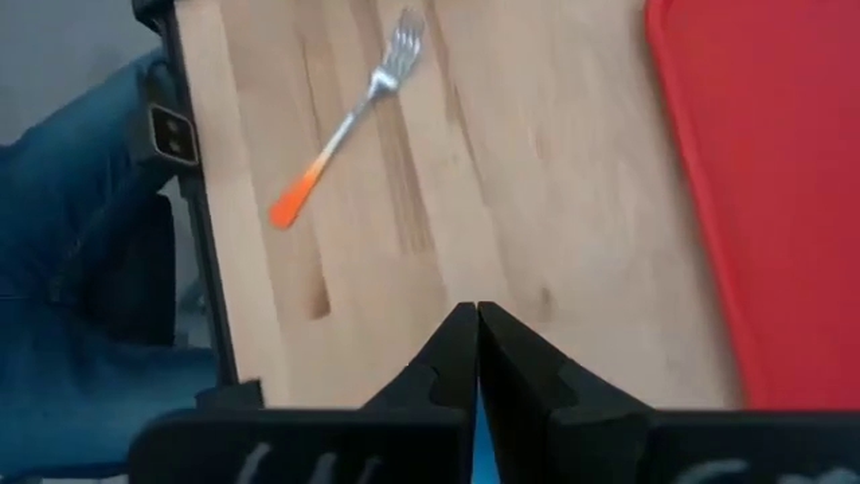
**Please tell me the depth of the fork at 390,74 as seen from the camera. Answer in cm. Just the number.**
35.8

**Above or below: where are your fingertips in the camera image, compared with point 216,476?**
above

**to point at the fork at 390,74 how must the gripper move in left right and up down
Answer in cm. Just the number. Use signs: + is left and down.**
4.6, -6.1

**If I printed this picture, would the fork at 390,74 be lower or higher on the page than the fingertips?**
higher

